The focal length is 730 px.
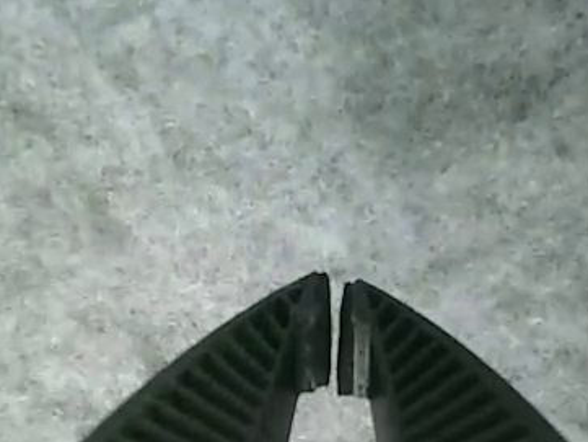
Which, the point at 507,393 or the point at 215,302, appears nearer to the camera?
the point at 507,393

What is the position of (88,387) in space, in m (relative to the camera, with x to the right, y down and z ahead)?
(-0.046, 0.037, 0.177)

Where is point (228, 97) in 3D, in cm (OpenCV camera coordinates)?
(-1.3, -2.4, 14.5)

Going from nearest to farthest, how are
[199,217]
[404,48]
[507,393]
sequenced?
[507,393] < [404,48] < [199,217]

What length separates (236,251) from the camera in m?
0.158

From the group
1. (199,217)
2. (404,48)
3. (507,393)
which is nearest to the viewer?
(507,393)

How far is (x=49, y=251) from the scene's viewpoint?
16.5 cm

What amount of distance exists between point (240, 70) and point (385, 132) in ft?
0.100

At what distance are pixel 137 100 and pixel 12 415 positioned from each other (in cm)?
8.3

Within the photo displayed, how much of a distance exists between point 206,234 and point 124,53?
0.040 m

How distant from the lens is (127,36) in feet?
0.473

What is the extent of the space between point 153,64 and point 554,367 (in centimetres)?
10.4

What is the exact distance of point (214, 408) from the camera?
0.325ft

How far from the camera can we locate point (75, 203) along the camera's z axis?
6.28 inches

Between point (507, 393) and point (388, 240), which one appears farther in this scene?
point (388, 240)

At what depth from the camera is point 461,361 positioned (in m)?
0.105

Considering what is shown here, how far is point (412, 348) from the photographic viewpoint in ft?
0.361

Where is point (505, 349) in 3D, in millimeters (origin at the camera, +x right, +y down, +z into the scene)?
(46, 28, 156)

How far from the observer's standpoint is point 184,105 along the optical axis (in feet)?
0.484

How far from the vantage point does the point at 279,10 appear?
13.7cm
